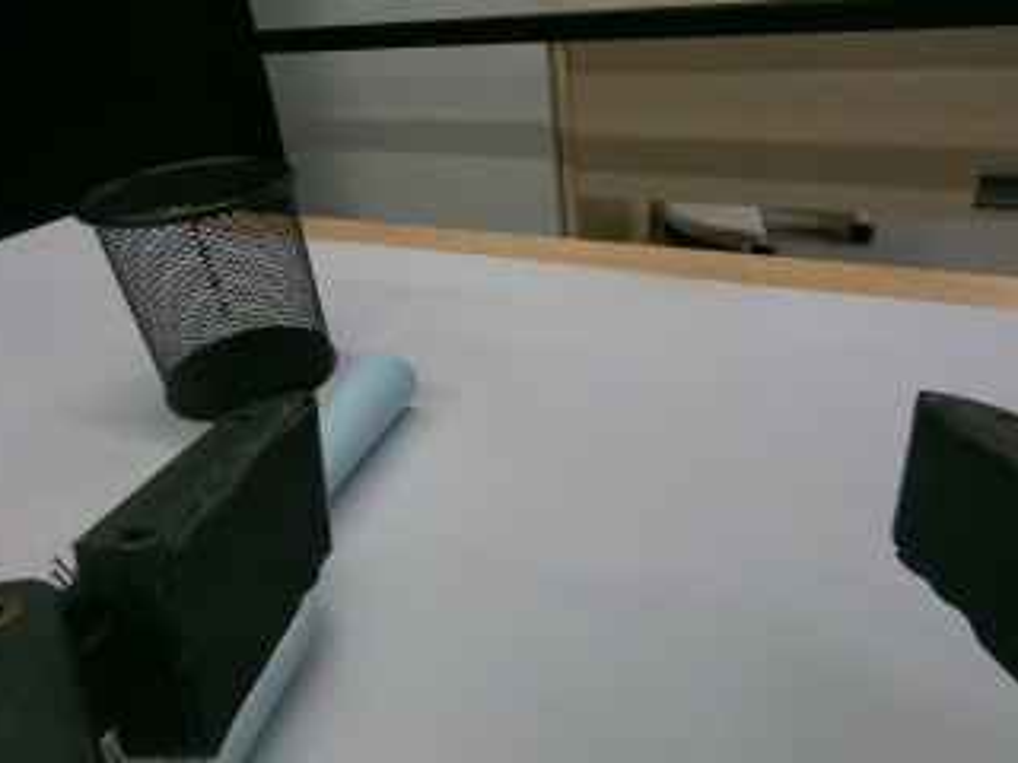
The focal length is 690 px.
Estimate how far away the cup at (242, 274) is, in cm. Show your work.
Real size ~ 7.6 cm
Opposite edges: (130, 312), (305, 253)
Apparent size = sqrt((305 - 130)**2 + (312 - 253)**2) = 185 px
Depth = focal length * real size / apparent size = 690 * 7.6 / 185 = 28.3 cm
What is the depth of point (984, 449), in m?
0.082
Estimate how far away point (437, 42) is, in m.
1.165
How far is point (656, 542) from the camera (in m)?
0.232
